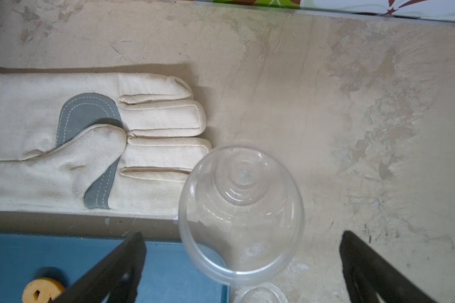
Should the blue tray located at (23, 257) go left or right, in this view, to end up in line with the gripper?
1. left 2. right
2
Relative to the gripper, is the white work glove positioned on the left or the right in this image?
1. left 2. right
1
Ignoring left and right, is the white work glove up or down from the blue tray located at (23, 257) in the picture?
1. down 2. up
2
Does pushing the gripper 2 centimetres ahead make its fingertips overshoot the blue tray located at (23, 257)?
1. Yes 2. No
2
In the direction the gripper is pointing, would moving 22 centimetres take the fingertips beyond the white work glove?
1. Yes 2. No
1
